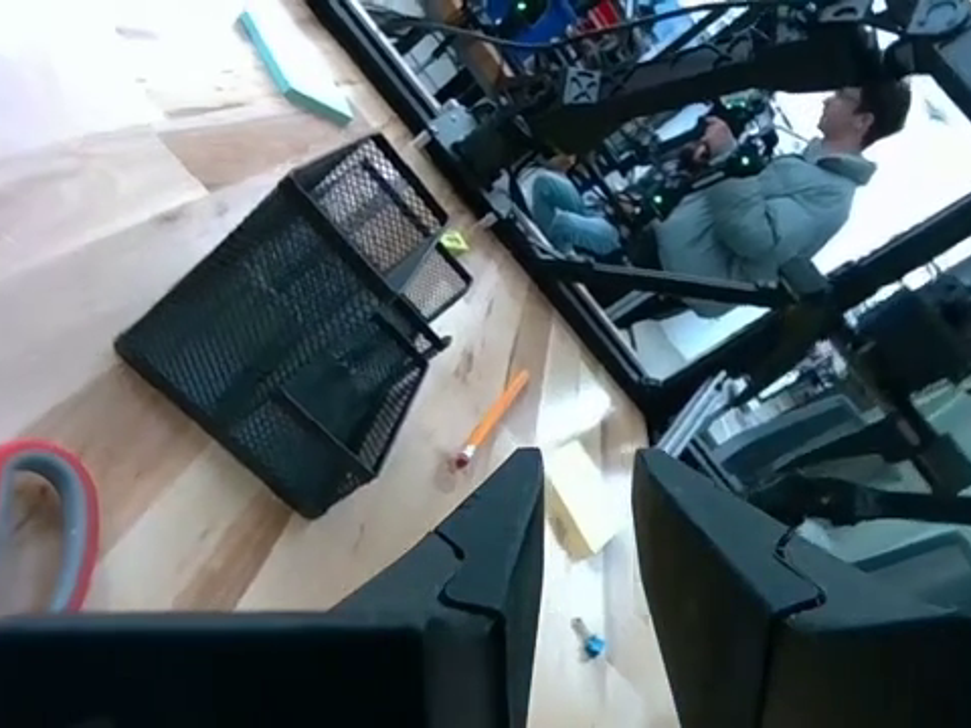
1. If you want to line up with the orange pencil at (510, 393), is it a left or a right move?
left
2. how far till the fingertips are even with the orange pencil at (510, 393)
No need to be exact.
~38 centimetres
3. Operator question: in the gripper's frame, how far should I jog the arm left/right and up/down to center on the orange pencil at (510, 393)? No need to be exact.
left 3 centimetres, down 14 centimetres
